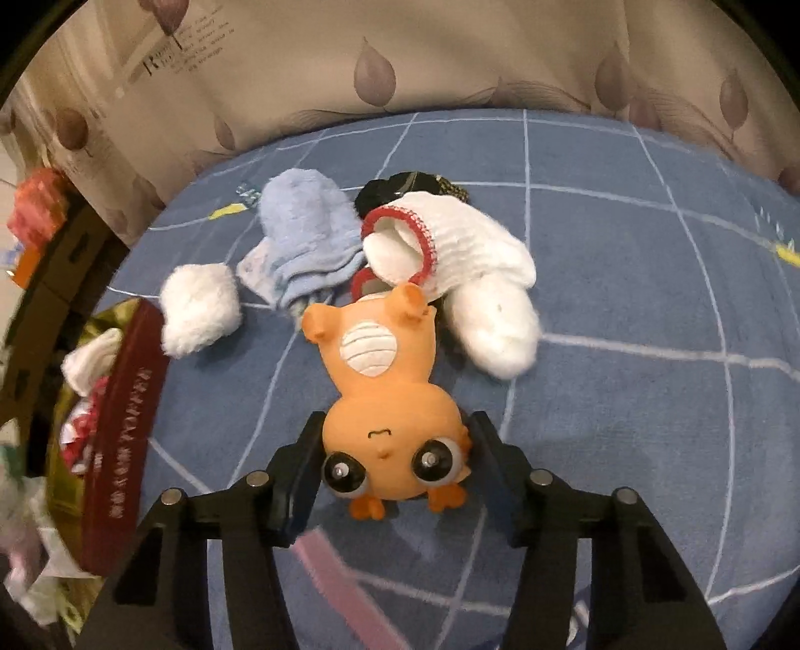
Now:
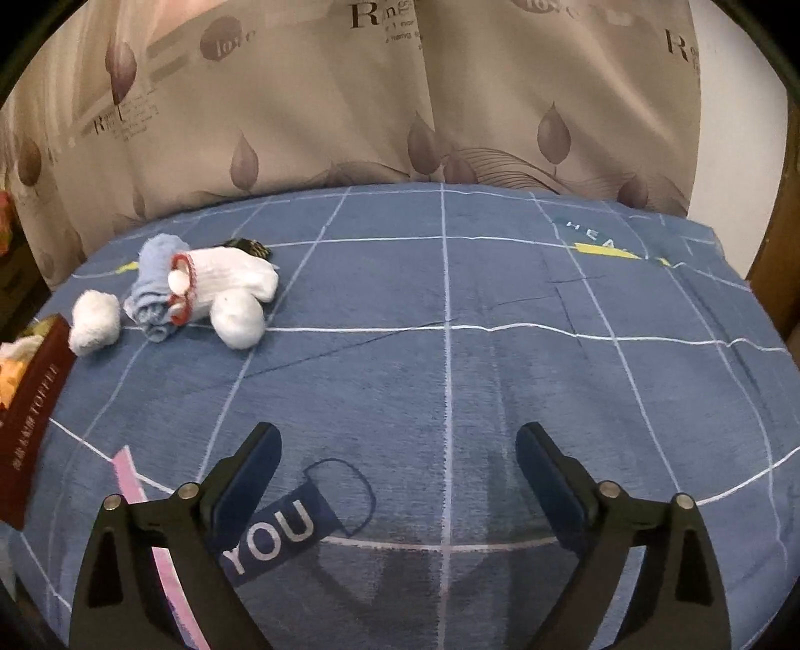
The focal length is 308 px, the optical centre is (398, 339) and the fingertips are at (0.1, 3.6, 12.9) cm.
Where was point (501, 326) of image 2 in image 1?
[757, 361]
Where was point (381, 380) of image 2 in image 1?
[681, 439]
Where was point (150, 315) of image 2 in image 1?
[312, 307]
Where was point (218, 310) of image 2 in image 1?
[482, 323]
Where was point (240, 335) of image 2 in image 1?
[520, 365]
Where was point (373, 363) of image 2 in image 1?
[671, 412]
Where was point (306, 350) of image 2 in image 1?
[593, 381]
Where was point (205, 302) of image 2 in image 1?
[439, 294]
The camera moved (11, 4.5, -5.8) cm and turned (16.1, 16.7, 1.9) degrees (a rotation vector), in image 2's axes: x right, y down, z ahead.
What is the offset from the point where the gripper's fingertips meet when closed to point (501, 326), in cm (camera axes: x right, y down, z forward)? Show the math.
In image 1: (757, 361)
Lens distortion: too large to triangulate
Estimated depth: about 18.9 cm
Right of the camera: about 6.6 cm
Down from the camera: about -0.9 cm
Offset = (right, down, depth) - fingertips = (6.6, -0.9, 18.9) - (0.1, 3.6, 12.9) = (6.5, -4.5, 6.0) cm
Would closing now pinch that exact spot? no
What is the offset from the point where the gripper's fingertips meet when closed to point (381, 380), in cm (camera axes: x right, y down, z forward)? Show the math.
In image 1: (681, 439)
Lens distortion: too large to triangulate
Estimated depth: about 16.6 cm
Right of the camera = (x - centre x) * depth / focal length = (381 - 398) * 16.6 / 308 = -0.9 cm
Down from the camera = (y - centre y) * depth / focal length = (380 - 339) * 16.6 / 308 = 2.2 cm
Offset = (right, down, depth) - fingertips = (-0.9, 2.2, 16.6) - (0.1, 3.6, 12.9) = (-1.0, -1.4, 3.7) cm
Would closing now pinch that exact spot? no
